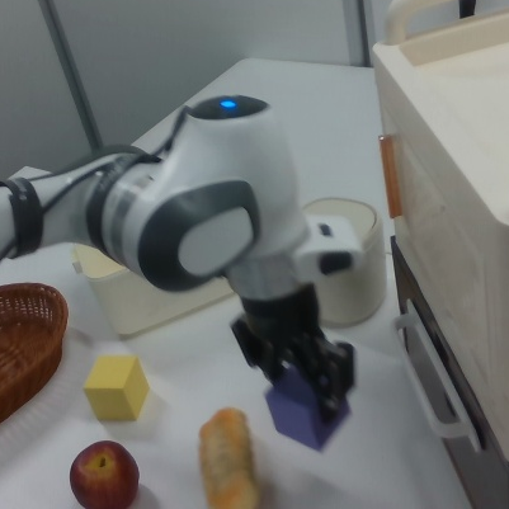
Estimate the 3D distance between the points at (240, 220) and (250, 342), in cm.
23.3
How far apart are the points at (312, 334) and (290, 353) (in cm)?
3.4
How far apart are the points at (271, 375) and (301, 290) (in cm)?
13.8
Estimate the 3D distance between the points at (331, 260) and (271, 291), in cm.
6.1
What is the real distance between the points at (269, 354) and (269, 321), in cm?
7.6
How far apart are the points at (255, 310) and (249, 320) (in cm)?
2.2
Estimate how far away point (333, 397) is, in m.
0.765
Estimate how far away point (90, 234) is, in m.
0.668
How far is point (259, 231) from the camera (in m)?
0.658
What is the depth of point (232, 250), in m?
0.623
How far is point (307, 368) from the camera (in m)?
0.753
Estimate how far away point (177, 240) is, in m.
0.595
